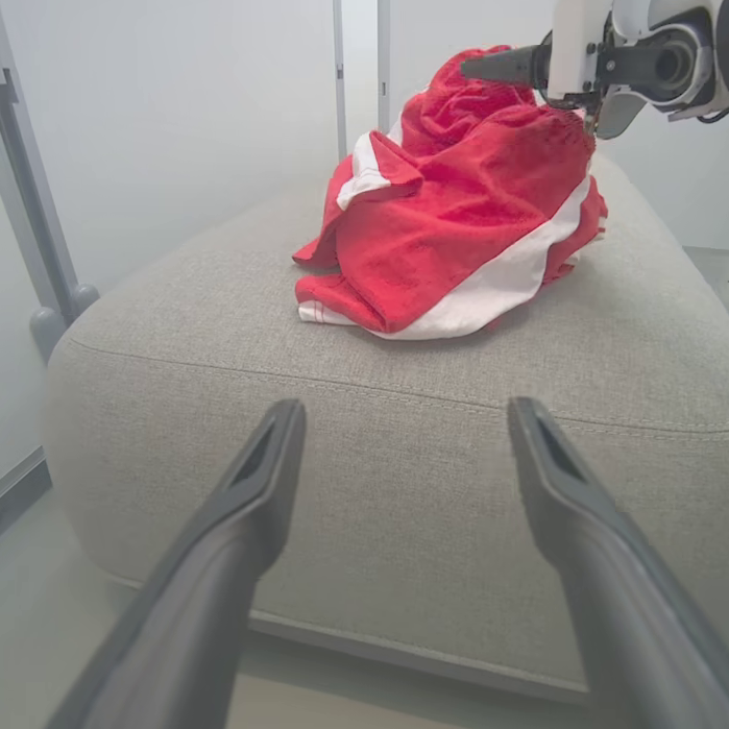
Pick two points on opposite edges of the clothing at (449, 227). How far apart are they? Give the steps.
Real span ≈ 16.0 cm
Endpoints: (366, 133), (518, 305)
Span in the image = √((518 - 366)² + (305 - 133)²) = 230 px
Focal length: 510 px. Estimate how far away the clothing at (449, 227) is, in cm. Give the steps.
Depth = focal length · real span / span in the image = 510 · 16.0 / 230 = 35.5 cm
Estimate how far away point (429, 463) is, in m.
0.312
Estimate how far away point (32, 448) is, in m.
0.650
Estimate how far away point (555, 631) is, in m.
0.347
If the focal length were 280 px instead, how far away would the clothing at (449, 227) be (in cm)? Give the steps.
Depth = focal length · real span / span in the image = 280 · 16.0 / 230 = 19.5 cm
